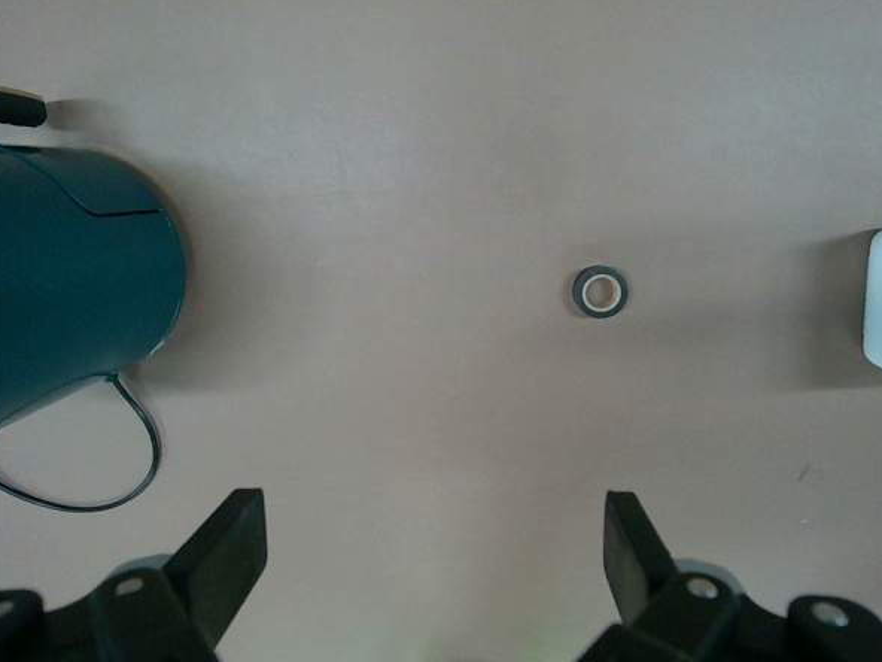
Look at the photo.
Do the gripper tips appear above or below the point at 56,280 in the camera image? below
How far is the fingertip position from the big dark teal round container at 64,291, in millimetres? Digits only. 400
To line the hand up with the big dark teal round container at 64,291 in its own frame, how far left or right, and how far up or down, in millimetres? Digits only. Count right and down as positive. [-293, -53]
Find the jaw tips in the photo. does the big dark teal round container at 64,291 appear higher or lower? higher
